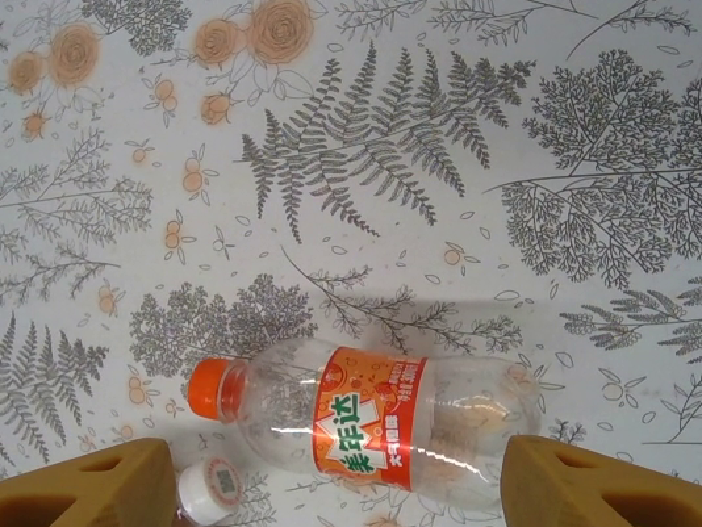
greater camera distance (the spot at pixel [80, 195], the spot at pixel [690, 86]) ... the spot at pixel [80, 195]
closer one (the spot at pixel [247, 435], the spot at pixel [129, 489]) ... the spot at pixel [129, 489]
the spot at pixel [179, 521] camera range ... 0.249 m
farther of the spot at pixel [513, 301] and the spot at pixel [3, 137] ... the spot at pixel [3, 137]
